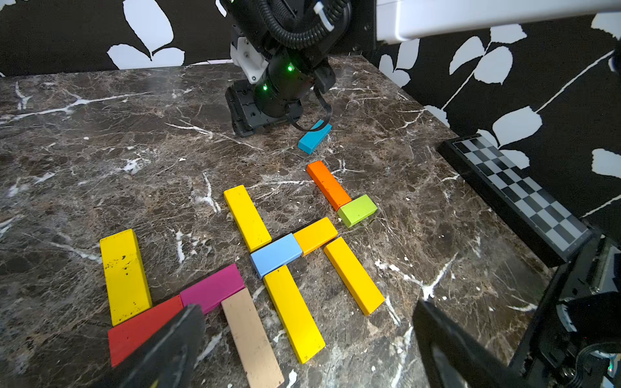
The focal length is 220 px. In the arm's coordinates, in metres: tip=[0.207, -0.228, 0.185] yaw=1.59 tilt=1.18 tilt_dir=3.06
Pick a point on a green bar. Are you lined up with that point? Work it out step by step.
Green bar: pixel (356, 210)
Where the gripper would land, going straight down: (267, 350)
Offset right in the image ≈ 0.120 m
Offset up in the image ≈ 0.172 m
Image right, in the arm's axes = (cos(yaw), sin(yaw)) = (cos(1.59), sin(1.59)) = (-0.019, 1.000)
Image up, in the arm's axes = (-sin(yaw), cos(yaw)) = (-1.000, -0.019)
Move = offset right · image right + offset up · image up = 0.120 · (-0.019, 1.000) + 0.172 · (-1.000, -0.019) = (-0.174, 0.117) m
Goal = tip + move = (0.207, -0.228) + (-0.174, 0.117) = (0.033, -0.111) m
Length of the move = √((-0.174)² + 0.117²) = 0.210 m
Lined up (within 0.02 m)? 0.210 ≥ 0.02, so no
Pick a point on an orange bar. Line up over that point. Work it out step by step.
Orange bar: pixel (327, 185)
Where the gripper would land, going straight down: (267, 350)
Offset right in the image ≈ 0.075 m
Offset up in the image ≈ 0.211 m
Image right, in the arm's axes = (cos(yaw), sin(yaw)) = (cos(1.59), sin(1.59)) = (-0.019, 1.000)
Image up, in the arm's axes = (-sin(yaw), cos(yaw)) = (-1.000, -0.019)
Move = offset right · image right + offset up · image up = 0.075 · (-0.019, 1.000) + 0.211 · (-1.000, -0.019) = (-0.212, 0.071) m
Goal = tip + move = (0.207, -0.228) + (-0.212, 0.071) = (-0.005, -0.157) m
Length of the move = √((-0.212)² + 0.071²) = 0.224 m
Already lined up (within 0.02 m)? 0.224 ≥ 0.02, so no
